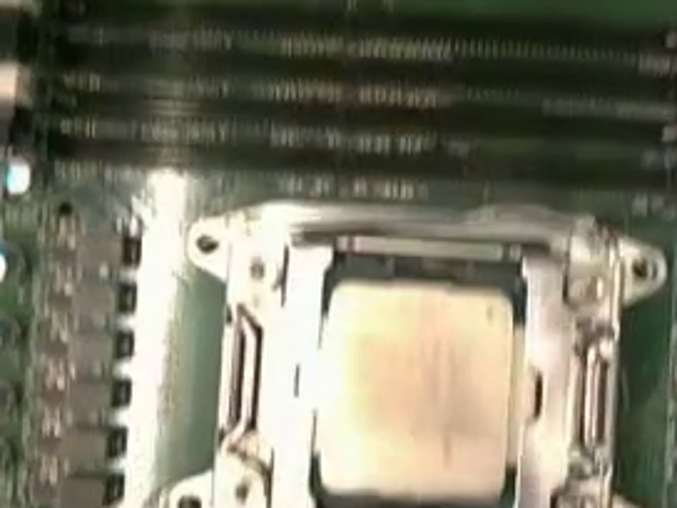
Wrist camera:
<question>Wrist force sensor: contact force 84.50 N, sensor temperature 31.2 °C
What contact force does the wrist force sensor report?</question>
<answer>84.50 N</answer>
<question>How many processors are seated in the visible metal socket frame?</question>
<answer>There is one processor in the metal socket frame.</answer>
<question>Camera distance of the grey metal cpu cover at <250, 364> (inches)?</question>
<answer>8.3</answer>
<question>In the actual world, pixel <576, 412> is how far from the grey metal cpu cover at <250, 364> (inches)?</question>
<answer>2.7</answer>
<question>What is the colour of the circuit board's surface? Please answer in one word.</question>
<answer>Green</answer>
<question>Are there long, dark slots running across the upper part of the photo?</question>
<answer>Yes, long, dark slots run across the upper part of the photo.</answer>
